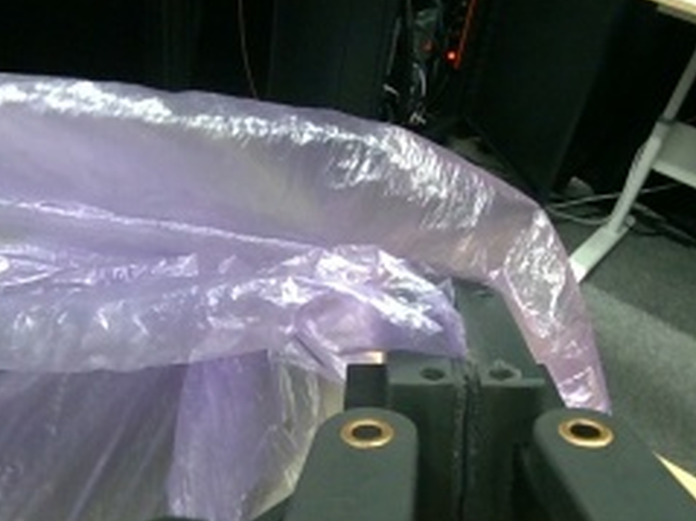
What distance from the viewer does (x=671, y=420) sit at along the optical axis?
1307 millimetres

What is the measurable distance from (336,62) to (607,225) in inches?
35.59

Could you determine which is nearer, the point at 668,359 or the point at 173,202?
the point at 173,202

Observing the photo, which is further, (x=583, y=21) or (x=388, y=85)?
(x=388, y=85)

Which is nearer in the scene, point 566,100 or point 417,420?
point 417,420

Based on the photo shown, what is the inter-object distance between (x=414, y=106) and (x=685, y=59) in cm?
73.6

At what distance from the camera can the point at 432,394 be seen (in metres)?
0.079

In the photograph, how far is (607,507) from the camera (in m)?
0.055

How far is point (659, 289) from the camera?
1687 mm

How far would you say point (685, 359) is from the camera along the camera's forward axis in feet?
4.815

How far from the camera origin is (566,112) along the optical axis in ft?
5.215

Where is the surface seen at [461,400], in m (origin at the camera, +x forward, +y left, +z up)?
(0.081, -0.015, -0.018)

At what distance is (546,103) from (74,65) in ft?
3.869

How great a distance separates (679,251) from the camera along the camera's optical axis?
1.856 metres

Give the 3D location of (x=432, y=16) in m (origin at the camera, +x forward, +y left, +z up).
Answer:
(1.833, -0.245, 0.704)

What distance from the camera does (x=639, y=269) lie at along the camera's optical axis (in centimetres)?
174.9

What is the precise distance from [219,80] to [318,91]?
253 mm
